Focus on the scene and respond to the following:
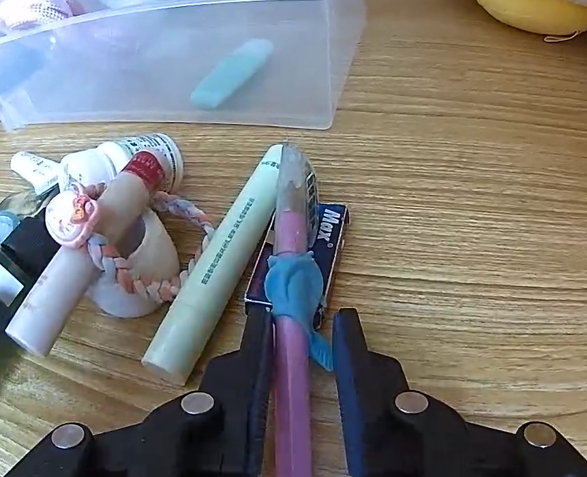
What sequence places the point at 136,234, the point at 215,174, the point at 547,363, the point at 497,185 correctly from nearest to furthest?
1. the point at 547,363
2. the point at 136,234
3. the point at 497,185
4. the point at 215,174

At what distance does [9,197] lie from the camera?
0.19 meters

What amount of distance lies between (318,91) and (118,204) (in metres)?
0.11

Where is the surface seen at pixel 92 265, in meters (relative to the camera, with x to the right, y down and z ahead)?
(-0.061, 0.009, 0.118)

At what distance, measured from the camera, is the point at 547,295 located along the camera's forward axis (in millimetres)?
129

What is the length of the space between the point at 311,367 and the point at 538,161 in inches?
5.60

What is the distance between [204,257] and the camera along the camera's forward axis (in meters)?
0.14

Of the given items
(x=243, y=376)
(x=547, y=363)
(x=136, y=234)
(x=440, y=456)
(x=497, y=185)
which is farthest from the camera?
(x=497, y=185)

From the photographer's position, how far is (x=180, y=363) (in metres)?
0.12

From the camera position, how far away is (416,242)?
153 mm

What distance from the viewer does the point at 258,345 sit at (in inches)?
3.97

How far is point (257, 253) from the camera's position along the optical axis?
15.3 centimetres

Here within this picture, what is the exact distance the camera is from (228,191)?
0.606ft

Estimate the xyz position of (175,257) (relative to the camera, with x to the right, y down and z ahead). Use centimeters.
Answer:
(-4.3, 0.7, 14.9)

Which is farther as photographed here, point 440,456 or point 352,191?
point 352,191

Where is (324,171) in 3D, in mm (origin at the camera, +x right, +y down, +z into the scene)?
(14, -30, 186)

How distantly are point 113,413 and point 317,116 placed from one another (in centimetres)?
15.8

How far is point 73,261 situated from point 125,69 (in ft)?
0.44

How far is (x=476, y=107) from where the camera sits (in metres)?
0.21

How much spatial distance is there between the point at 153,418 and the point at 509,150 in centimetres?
18.6

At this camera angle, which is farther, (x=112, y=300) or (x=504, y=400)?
(x=112, y=300)

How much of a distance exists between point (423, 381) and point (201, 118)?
0.17 m
